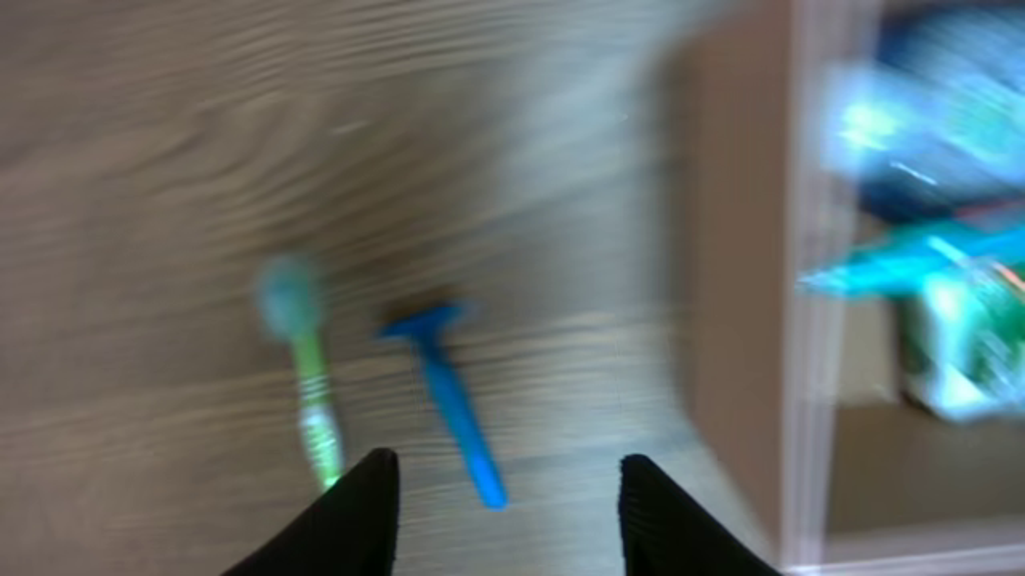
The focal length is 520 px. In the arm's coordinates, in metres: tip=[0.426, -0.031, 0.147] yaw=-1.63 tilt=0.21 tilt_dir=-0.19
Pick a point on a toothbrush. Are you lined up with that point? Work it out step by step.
Toothbrush: pixel (290, 301)
Going straight down, the gripper lands at: (506, 279)
Gap right in the picture ≈ -0.097 m
Gap up in the picture ≈ -0.007 m
Picture right, in the arm's axes = (cos(yaw), sin(yaw)) = (cos(-1.63), sin(-1.63)) = (-0.059, -0.998)
Picture up, in the arm's axes = (-sin(yaw), cos(yaw)) = (0.998, -0.059)
Move = gap right × picture right + gap up × picture up = -0.097 × (-0.059, -0.998) + (-0.007) × (0.998, -0.059) = (-0.001, 0.097) m
Goal = tip + move = (0.426, -0.031) + (-0.001, 0.097) = (0.425, 0.066) m
Length of the move = √((-0.001)² + 0.097²) = 0.097 m
Lined up (within 0.02 m)? 0.097 ≥ 0.02, so no
